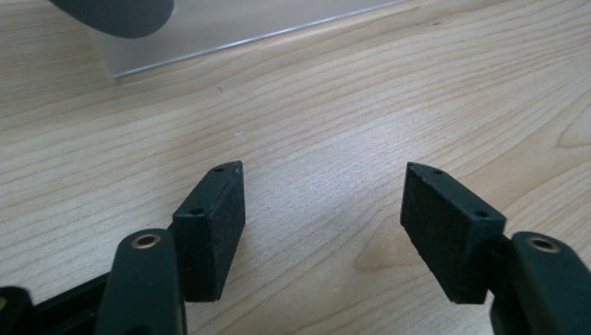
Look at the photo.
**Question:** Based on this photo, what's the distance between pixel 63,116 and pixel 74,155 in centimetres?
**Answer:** approximately 2.7 cm

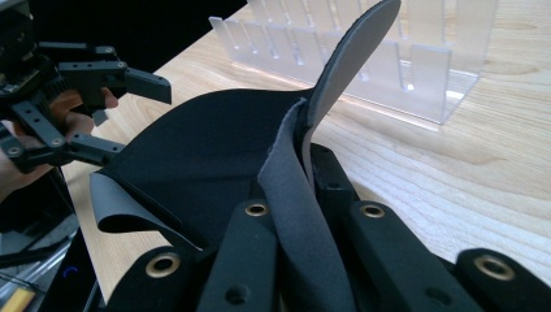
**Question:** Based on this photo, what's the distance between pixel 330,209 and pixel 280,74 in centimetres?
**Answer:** approximately 27.9 cm

